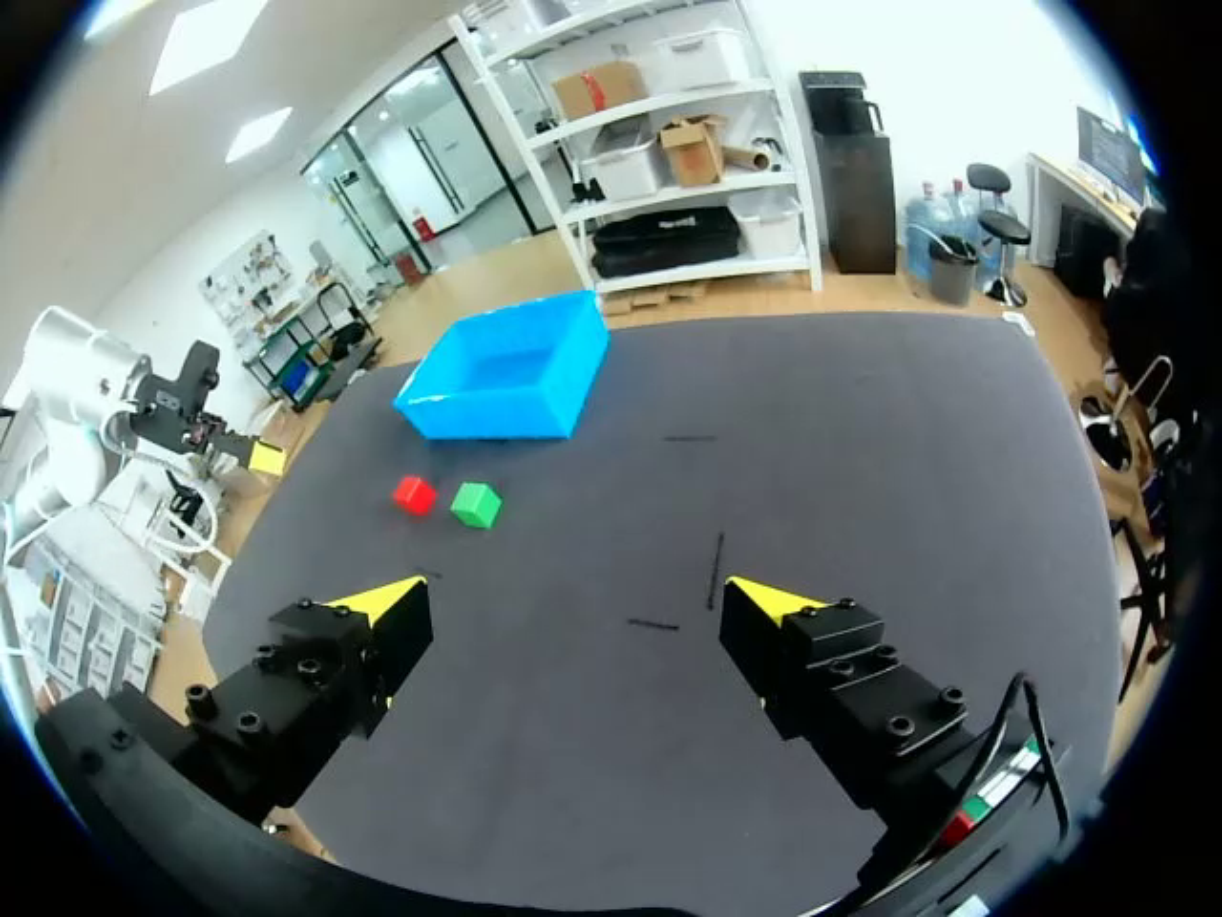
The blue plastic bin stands 7 centimetres high.
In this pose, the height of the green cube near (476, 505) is 3 centimetres.
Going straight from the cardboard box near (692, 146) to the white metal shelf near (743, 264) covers 59 centimetres.
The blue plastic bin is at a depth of 51 centimetres.
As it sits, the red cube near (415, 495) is 3 centimetres tall.
